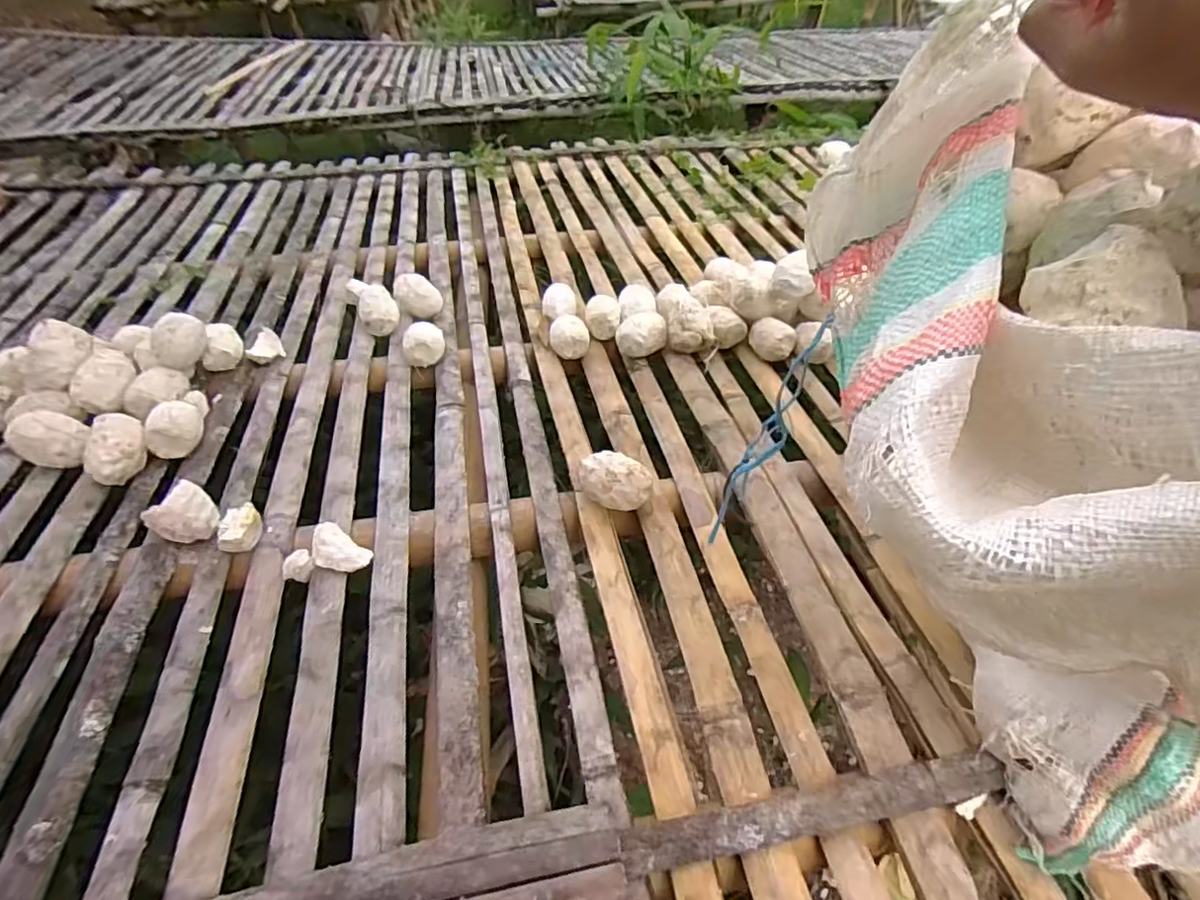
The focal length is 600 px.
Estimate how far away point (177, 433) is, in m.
0.77
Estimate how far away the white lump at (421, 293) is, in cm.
106.7
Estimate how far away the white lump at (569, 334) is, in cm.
98.1
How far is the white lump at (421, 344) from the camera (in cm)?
97.6
